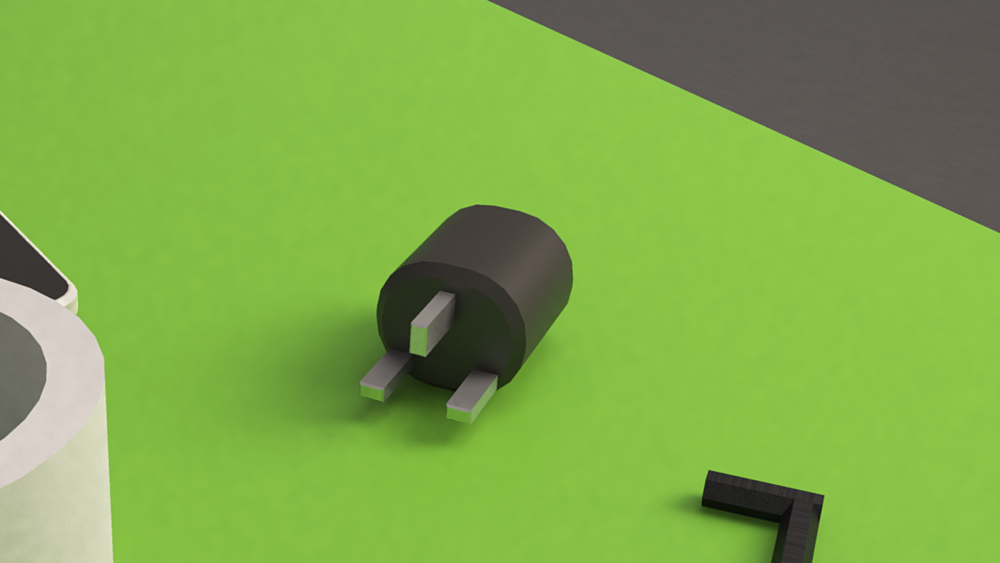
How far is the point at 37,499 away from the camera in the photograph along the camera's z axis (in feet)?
0.869

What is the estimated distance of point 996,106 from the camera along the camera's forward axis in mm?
3129

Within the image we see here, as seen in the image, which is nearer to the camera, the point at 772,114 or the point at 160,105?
the point at 160,105

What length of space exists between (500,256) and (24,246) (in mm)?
135

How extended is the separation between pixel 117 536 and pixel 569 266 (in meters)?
0.137

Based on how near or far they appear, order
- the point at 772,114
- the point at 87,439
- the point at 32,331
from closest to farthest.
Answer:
the point at 87,439, the point at 32,331, the point at 772,114

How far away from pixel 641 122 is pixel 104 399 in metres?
0.312

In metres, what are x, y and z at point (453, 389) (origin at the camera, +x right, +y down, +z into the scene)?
(-0.012, 0.026, 0.385)

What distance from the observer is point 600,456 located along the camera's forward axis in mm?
366

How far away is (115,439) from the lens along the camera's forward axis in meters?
0.357

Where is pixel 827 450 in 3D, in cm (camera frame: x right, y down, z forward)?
(7.9, 4.1, 37.6)

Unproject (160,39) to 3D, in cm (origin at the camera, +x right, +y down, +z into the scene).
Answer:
(-13.2, -9.4, 60.6)

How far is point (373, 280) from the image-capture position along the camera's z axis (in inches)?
17.23

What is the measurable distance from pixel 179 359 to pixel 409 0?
32.1cm

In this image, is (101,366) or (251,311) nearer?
(101,366)

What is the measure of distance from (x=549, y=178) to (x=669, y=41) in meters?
2.901

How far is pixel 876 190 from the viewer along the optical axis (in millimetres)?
524

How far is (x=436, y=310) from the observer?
0.364 meters

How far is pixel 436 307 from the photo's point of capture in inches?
14.36

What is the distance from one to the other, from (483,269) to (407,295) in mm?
20

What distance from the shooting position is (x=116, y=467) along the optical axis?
13.68 inches

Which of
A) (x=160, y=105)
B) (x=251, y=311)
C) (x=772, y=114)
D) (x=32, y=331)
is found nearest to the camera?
(x=32, y=331)

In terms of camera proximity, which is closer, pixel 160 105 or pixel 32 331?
pixel 32 331
